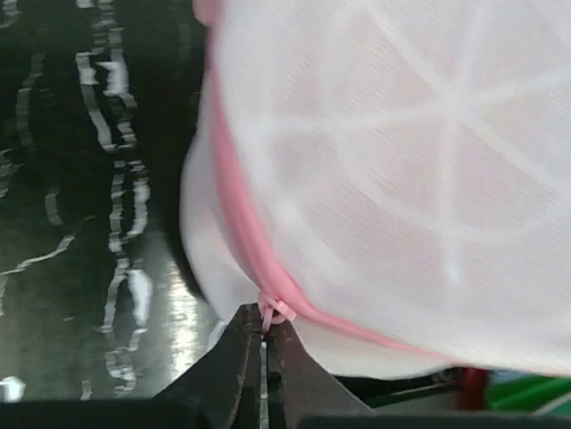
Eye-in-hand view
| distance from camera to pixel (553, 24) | 14.9 cm |
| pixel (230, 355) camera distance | 10.2 cm |
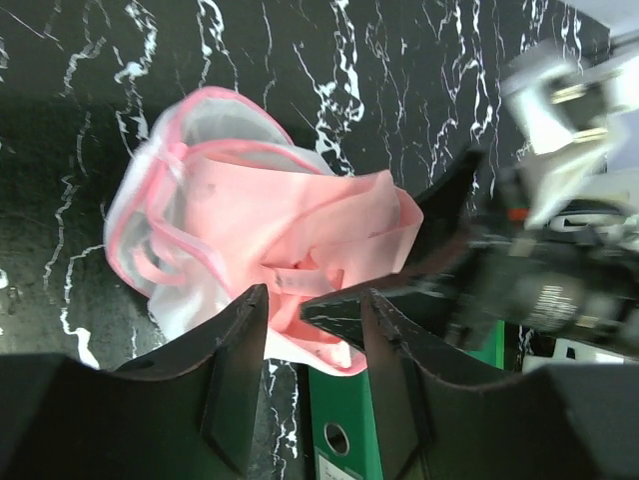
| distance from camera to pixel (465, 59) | 46.4 cm |
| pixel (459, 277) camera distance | 17.5 cm |
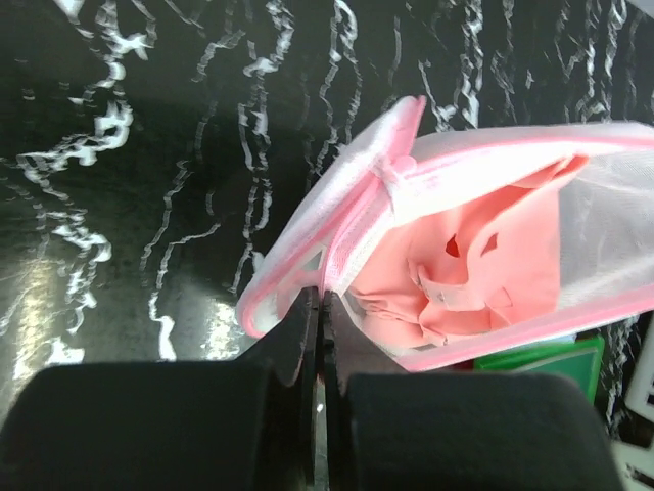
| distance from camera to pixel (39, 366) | 22.8 cm |
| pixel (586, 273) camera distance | 20.2 cm |
